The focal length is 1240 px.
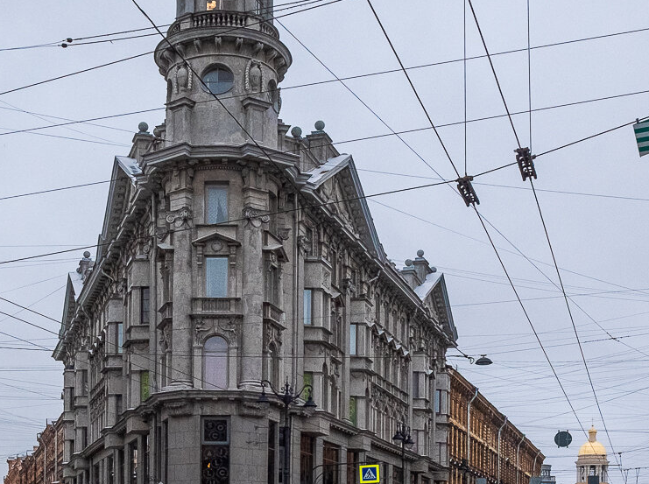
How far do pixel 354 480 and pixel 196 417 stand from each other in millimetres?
15215

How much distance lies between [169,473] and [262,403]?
5.40m

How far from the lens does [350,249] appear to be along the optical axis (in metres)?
64.1

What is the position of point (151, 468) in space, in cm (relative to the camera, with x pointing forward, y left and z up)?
(5367, 746, -981)

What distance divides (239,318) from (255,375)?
2496mm

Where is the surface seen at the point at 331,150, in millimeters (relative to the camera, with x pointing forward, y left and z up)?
(62894, -353, 4650)

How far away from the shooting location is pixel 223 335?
169ft

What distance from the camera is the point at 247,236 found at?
5181 centimetres

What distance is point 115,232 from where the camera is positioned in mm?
64895

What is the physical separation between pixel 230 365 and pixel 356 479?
15314 millimetres

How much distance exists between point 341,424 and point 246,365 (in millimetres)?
9983

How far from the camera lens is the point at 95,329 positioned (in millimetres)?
76044

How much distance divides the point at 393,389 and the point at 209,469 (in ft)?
77.3

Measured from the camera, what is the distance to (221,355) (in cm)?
5155

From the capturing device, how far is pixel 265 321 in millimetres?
52142

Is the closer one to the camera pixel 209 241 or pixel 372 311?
pixel 209 241

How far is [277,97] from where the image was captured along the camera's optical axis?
186 ft

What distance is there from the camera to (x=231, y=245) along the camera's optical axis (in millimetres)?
51747

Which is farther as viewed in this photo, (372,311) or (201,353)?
(372,311)

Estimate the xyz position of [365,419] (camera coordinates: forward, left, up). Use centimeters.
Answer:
(6365, -211, -912)
